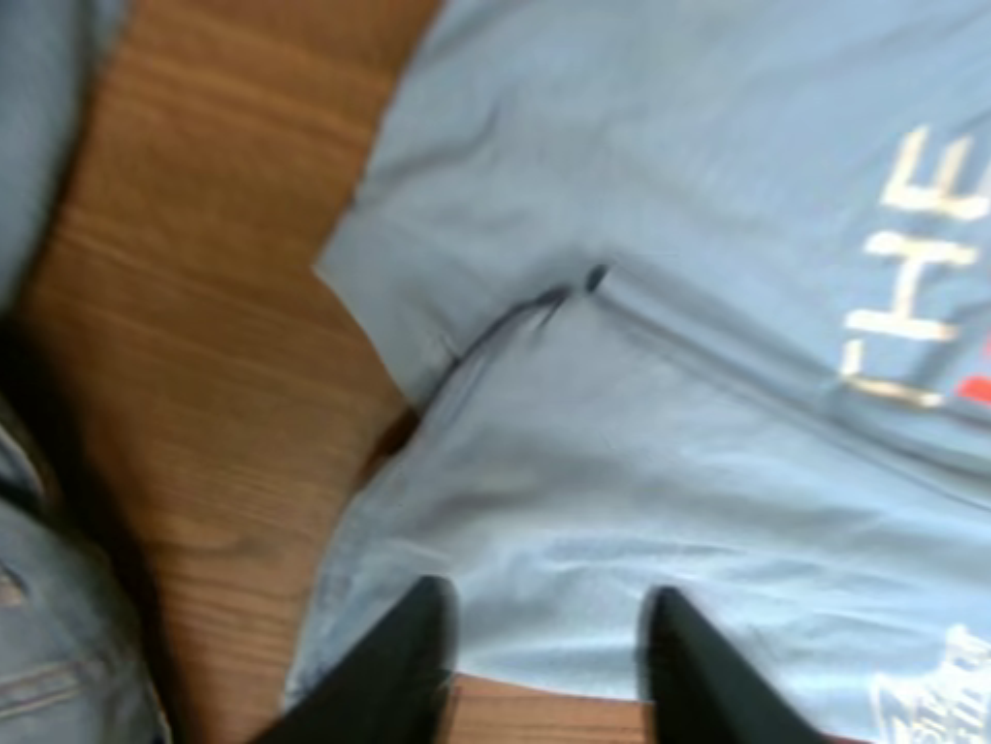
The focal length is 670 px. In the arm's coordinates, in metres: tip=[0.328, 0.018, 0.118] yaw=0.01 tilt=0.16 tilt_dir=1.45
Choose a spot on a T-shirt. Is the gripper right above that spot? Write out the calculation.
T-shirt: at (841, 422)
Spot straight below the gripper: (540, 362)
Gap right in the picture: about 0.101 m
Gap up in the picture: about -0.021 m
Picture right, in the arm's axes = (cos(yaw), sin(yaw)) = (cos(0.01), sin(0.01)) = (1.000, 0.010)
Picture up, in the arm's axes = (-sin(yaw), cos(yaw)) = (-0.010, 1.000)
Move = gap right * picture right + gap up * picture up = 0.101 * (1.000, 0.010) + (-0.021) * (-0.010, 1.000) = (0.101, -0.020) m
New position = tip + move = (0.328, 0.018) + (0.101, -0.020) = (0.429, -0.002) m
Distance to move = sqrt(0.101^2 + (-0.020)^2) = 0.103 m
Lined up (within 0.02 m)? 0.103 >= 0.02, so no
